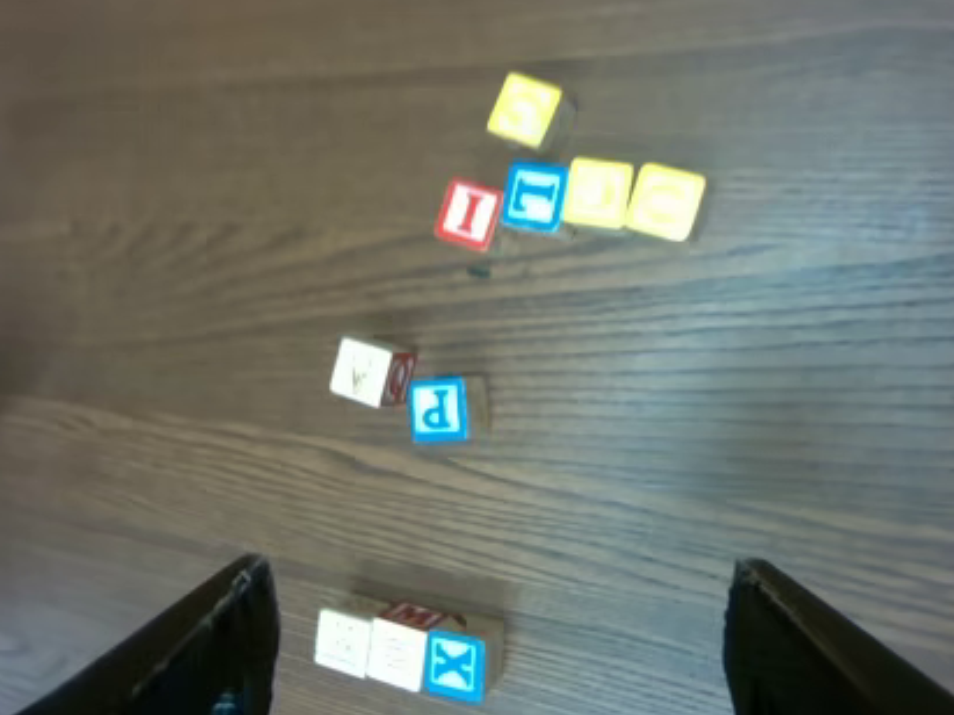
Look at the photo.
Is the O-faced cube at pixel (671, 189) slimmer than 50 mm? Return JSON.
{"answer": true}
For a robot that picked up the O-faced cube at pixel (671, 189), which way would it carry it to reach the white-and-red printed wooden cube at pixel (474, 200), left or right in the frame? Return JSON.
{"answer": "left"}
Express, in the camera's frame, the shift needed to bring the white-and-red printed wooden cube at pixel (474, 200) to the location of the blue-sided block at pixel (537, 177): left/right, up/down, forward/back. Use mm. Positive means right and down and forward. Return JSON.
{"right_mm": 30, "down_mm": -9, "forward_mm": -10}
